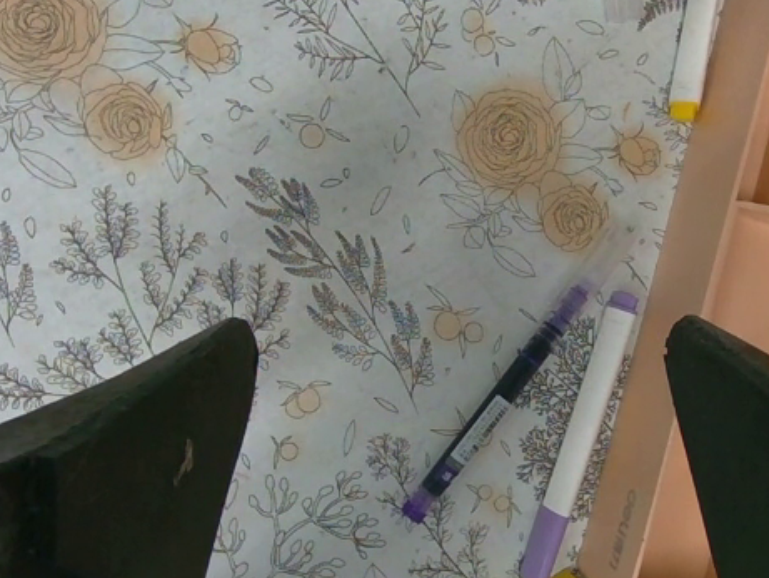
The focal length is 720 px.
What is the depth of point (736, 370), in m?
0.112
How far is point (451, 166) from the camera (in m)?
0.282
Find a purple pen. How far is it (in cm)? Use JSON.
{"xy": [459, 453], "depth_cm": 28.0}
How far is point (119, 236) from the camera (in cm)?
25.4
